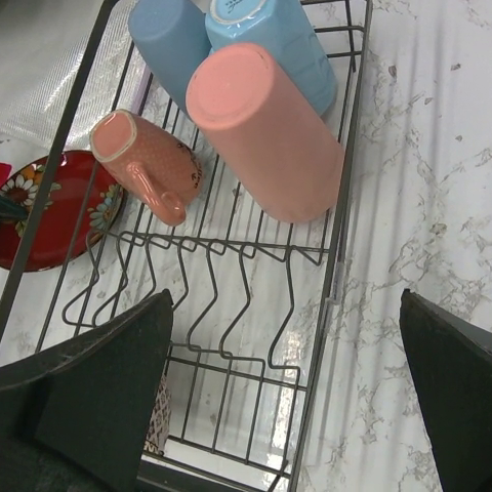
From the camera's view, which side of the gripper, right or left, is the same side the salmon mug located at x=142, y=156 is on?
a) left b) right
a)

Which image half, left or right, should the arm drop a lid in so it shares a side with the salmon mug?
a) right b) left
b)

